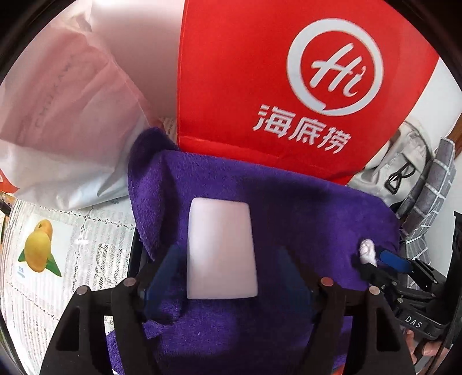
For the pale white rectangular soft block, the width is 50 millimetres.
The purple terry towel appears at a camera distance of 192 millimetres.
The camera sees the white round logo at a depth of 86 millimetres.
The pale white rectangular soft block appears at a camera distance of 125 millimetres.
